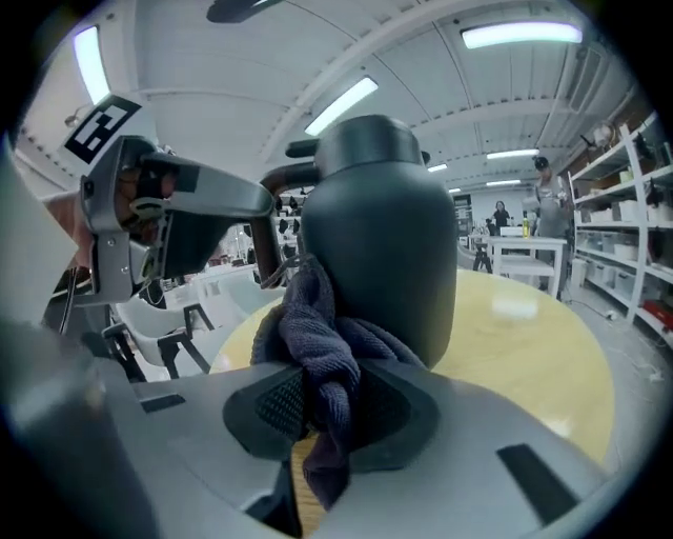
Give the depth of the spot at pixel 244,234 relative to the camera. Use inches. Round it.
88 inches
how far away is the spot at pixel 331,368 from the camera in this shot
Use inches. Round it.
3 inches
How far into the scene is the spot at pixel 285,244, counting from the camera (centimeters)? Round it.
272 centimeters
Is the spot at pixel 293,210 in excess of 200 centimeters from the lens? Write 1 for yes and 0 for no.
1
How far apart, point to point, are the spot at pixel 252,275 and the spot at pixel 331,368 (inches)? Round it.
66 inches
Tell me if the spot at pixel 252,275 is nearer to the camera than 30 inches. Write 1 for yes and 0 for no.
0
